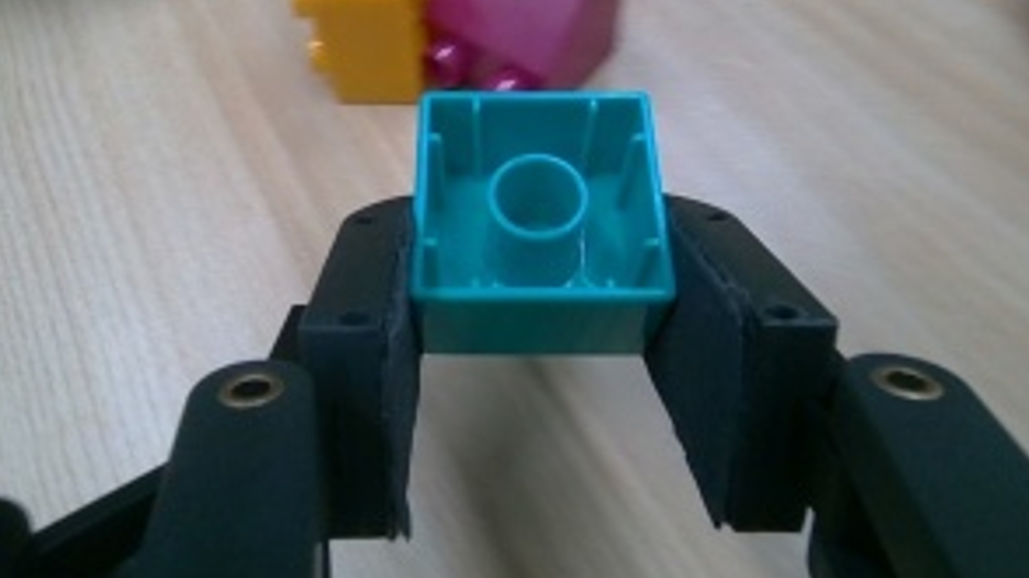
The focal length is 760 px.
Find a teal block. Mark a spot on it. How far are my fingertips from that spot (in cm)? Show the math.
Where the fingertips would meet: pixel (531, 247), depth: about 11.2 cm
Teal block: pixel (540, 260), depth: about 8.5 cm
Forward = object depth - fingertip depth = 8.5 - 11.2 = -2.7 cm
Right of the fingertips: about -0.1 cm
Down from the fingertips: about 0.0 cm
Distance = sqrt(forward^2 + right^2 + down^2) = sqrt((-2.7)^2 + (-0.1)^2 + 0.0^2) = 2.7 cm
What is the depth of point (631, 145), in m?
0.088
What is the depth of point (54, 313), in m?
0.141
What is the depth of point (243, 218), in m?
0.150
